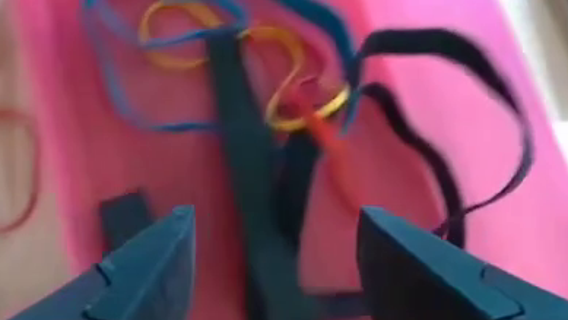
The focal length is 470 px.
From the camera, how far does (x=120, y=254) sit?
7.7cm

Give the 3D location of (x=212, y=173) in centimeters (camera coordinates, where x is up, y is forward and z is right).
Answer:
(-0.6, 21.4, -3.3)

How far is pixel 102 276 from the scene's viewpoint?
0.069 meters

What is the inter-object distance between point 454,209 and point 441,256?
172 millimetres

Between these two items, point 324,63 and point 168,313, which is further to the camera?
point 324,63

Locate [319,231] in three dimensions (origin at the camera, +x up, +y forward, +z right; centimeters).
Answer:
(-3.3, 22.4, 1.6)

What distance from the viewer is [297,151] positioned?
194 mm

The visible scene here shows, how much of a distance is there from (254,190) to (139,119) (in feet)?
0.208

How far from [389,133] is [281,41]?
0.238 ft

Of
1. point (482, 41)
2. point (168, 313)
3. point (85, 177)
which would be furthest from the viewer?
point (482, 41)

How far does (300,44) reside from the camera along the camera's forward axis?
0.242 m

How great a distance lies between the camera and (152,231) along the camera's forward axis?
8.8 centimetres

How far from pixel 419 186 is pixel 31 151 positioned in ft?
0.602

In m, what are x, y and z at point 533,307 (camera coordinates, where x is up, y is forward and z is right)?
(-0.020, 0.068, 0.034)

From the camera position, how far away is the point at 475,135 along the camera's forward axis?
0.874 feet

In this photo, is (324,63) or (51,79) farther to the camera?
(324,63)

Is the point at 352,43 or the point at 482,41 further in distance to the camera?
the point at 482,41

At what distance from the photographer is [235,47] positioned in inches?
7.95

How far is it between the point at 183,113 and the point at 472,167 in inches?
6.06

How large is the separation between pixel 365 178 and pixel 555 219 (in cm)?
11.7

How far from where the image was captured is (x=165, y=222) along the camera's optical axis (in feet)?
0.303

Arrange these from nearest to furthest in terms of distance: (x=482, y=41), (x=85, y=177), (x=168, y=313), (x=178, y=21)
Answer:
1. (x=168, y=313)
2. (x=85, y=177)
3. (x=178, y=21)
4. (x=482, y=41)

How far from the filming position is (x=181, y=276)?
0.087m
